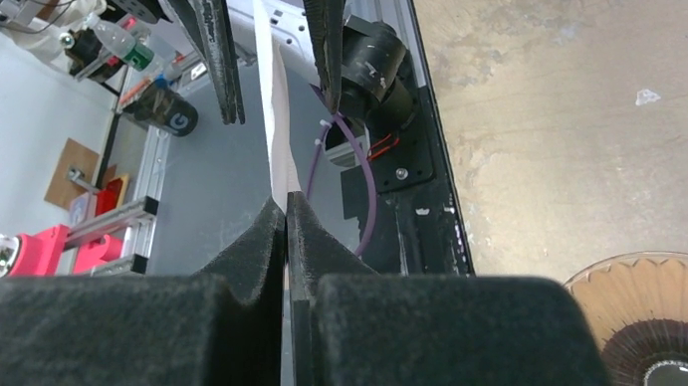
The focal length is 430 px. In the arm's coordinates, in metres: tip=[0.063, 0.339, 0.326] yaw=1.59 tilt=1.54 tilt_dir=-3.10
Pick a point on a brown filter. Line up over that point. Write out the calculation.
Brown filter: pixel (638, 291)
Going straight down, the gripper lands at: (520, 352)
Gap right in the picture ≈ 0.090 m
Gap up in the picture ≈ -0.006 m (measured parallel to the ground, though from here the point appears above the landing spot)
Picture right, in the arm's axes = (cos(yaw), sin(yaw)) = (cos(1.59), sin(1.59)) = (-0.019, 1.000)
Picture up, in the arm's axes = (-sin(yaw), cos(yaw)) = (-1.000, -0.019)
Move = gap right × picture right + gap up × picture up = 0.090 × (-0.019, 1.000) + (-0.006) × (-1.000, -0.019) = (0.004, 0.090) m
New position = tip + move = (0.063, 0.339) + (0.004, 0.090) = (0.067, 0.429) m
Distance to move = √(0.004² + 0.090²) = 0.090 m
Lined up before the move (within 0.02 m)? 0.090 ≥ 0.02, so no
